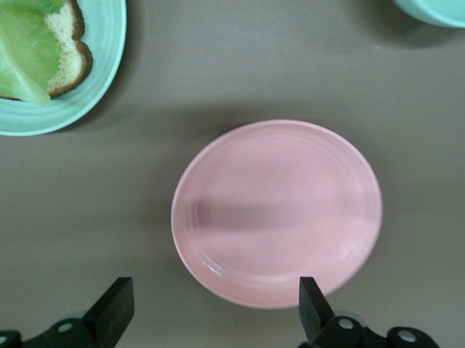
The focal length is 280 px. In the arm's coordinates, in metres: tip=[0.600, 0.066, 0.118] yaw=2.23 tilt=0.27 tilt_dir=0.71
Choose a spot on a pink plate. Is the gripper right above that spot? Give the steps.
Pink plate: at (278, 204)
Where the gripper would land: (222, 196)
Offset right in the image ≈ 0.056 m
Offset up in the image ≈ -0.011 m
Image right, in the arm's axes = (cos(yaw), sin(yaw)) = (cos(2.23), sin(2.23)) = (-0.612, 0.790)
Image up, in the arm's axes = (-sin(yaw), cos(yaw)) = (-0.790, -0.612)
Move = offset right × image right + offset up × image up = 0.056 × (-0.612, 0.790) + (-0.011) × (-0.790, -0.612) = (-0.026, 0.051) m
New position = tip + move = (0.600, 0.066) + (-0.026, 0.051) = (0.574, 0.117) m
Distance to move = √((-0.026)² + 0.051²) = 0.057 m
Lined up (within 0.02 m)? 0.057 ≥ 0.02, so no
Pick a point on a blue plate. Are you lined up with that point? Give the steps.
Blue plate: at (105, 18)
Where the gripper would land: (222, 196)
Offset right in the image ≈ -0.086 m
Offset up in the image ≈ 0.158 m
Image right, in the arm's axes = (cos(yaw), sin(yaw)) = (cos(2.23), sin(2.23)) = (-0.612, 0.790)
Image up, in the arm's axes = (-sin(yaw), cos(yaw)) = (-0.790, -0.612)
Move = offset right × image right + offset up × image up = -0.086 × (-0.612, 0.790) + 0.158 × (-0.790, -0.612) = (-0.072, -0.165) m
New position = tip + move = (0.600, 0.066) + (-0.072, -0.165) = (0.528, -0.099) m
Distance to move = √((-0.072)² + (-0.165)²) = 0.180 m
Lined up (within 0.02 m)? 0.180 ≥ 0.02, so no
